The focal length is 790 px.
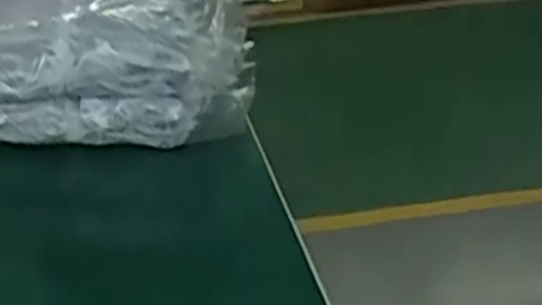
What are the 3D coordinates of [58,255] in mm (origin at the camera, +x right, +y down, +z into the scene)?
(-242, 118, 882)

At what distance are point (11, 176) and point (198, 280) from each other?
0.246 metres

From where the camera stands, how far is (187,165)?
839 mm

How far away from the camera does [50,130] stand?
2.824ft

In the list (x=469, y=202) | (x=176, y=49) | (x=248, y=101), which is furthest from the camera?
(x=469, y=202)

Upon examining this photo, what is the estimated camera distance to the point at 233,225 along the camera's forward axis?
2.686 feet

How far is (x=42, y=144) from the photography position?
2.854 ft

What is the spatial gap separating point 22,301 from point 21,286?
0.74 inches

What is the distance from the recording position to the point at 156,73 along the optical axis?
81.6 cm

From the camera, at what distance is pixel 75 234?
0.878 metres

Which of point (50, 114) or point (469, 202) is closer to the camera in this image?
point (50, 114)

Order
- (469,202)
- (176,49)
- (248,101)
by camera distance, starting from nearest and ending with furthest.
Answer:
(176,49) → (248,101) → (469,202)

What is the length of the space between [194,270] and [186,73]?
0.208m

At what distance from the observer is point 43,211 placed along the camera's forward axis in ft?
2.879

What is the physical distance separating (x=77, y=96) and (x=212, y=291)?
25.5cm

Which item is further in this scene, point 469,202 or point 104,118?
point 469,202

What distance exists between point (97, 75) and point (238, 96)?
184mm

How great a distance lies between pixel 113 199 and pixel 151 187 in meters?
0.048

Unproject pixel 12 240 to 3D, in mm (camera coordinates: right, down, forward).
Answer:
(-295, 100, 879)

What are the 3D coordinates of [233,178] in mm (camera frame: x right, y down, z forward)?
(-38, 27, 807)

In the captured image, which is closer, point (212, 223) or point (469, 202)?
point (212, 223)

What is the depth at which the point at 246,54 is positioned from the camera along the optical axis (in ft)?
3.163

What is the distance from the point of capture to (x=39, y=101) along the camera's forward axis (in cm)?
84.6
